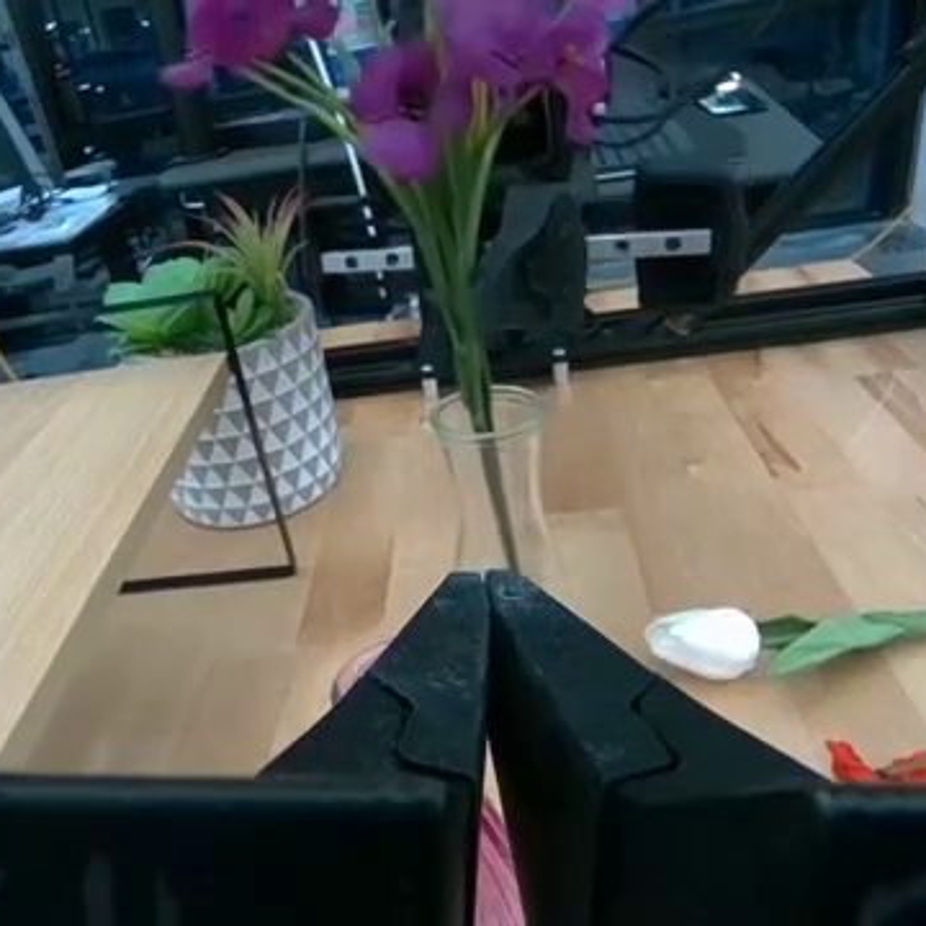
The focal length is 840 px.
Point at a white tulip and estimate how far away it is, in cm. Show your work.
Position in the image: (706, 639)
Edge pixels: (649, 644), (760, 644)
Size in the image = 760 - 649 = 111 px
Physical size ≈ 4.7 cm
Depth = focal length × physical size / size in the image = 840 × 4.7 / 111 = 35.6 cm
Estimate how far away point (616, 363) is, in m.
0.693
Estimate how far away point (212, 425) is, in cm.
52.8
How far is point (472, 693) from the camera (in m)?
0.072
